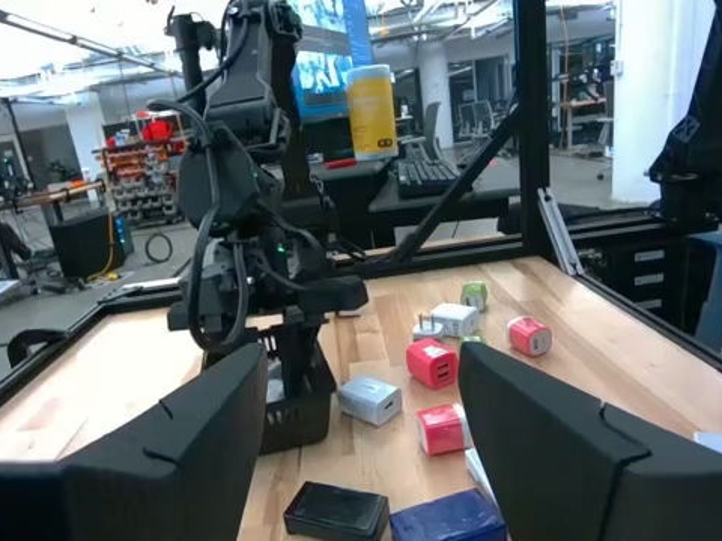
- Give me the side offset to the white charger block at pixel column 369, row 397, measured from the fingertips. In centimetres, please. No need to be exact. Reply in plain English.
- With respect to the gripper tips, the lateral displacement of the white charger block at pixel column 369, row 397 is 3 centimetres to the right.
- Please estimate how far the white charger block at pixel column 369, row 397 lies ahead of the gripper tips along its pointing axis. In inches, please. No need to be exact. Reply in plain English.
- Ignoring sideways offset, the white charger block at pixel column 369, row 397 is ahead of the fingertips along the tool axis by 10 inches.
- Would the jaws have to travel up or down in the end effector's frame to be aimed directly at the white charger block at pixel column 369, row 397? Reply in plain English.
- In the gripper's frame, the vertical direction toward the white charger block at pixel column 369, row 397 is down.
